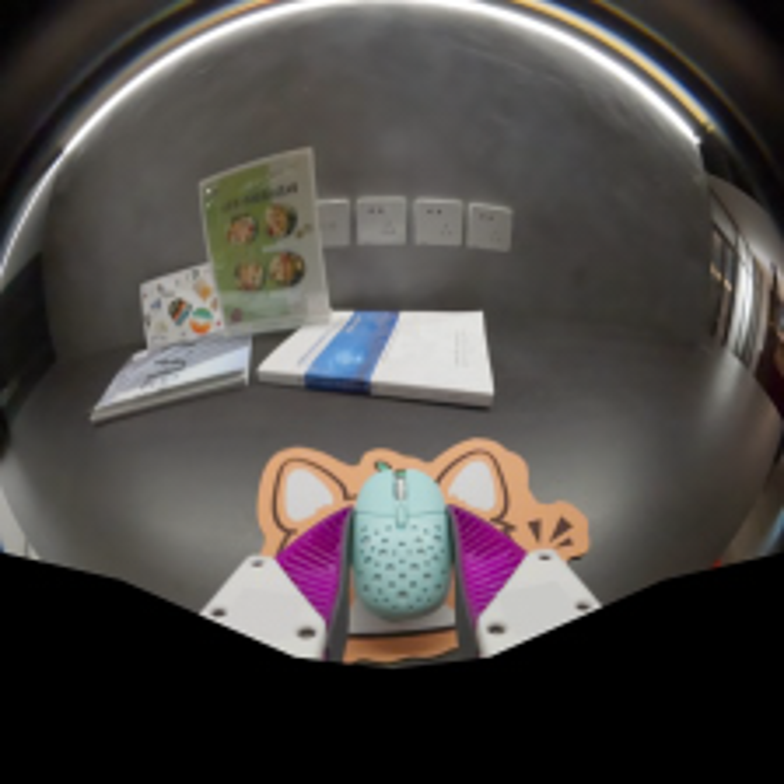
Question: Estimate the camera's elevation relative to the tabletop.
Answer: 0.207 m.

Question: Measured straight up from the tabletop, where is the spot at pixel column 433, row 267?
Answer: 0.099 m.

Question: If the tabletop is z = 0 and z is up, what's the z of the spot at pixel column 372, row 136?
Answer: 0.366 m.

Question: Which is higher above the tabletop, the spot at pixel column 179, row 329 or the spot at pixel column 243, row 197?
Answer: The spot at pixel column 243, row 197.

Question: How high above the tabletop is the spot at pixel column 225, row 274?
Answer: 0.131 m.

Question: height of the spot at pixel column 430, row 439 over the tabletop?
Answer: 0.000 m.

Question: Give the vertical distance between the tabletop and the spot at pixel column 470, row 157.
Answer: 0.330 m.

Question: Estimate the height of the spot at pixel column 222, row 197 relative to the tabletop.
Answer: 0.275 m.

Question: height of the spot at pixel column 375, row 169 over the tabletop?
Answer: 0.293 m.

